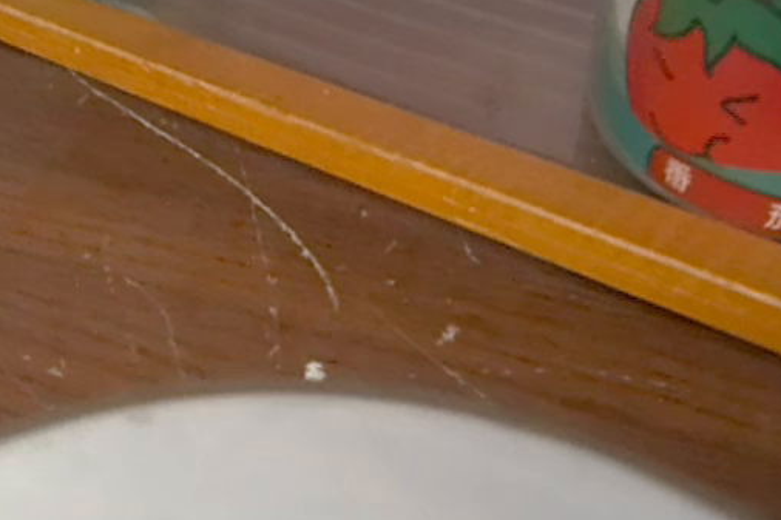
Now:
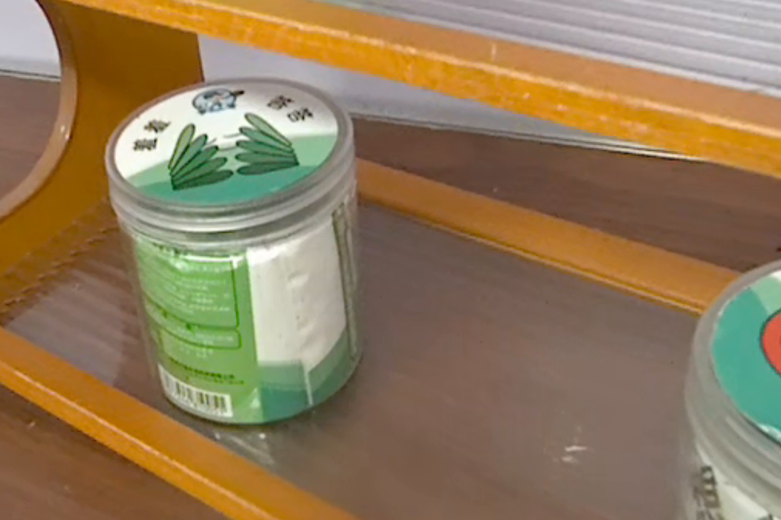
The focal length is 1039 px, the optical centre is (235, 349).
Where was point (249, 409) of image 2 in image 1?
out of view
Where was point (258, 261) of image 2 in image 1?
out of view
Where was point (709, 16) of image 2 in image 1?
out of view
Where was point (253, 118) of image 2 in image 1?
out of view
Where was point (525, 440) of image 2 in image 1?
out of view
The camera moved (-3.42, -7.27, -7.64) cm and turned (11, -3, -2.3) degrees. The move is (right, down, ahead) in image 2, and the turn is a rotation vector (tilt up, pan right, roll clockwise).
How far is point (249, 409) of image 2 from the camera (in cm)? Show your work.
Same point in image 1: out of view, so can't triangulate
Depth by eye ≈ 36.7 cm
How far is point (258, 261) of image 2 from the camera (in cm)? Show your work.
Same point in image 1: out of view, so can't triangulate
Depth by eye ≈ 32.9 cm
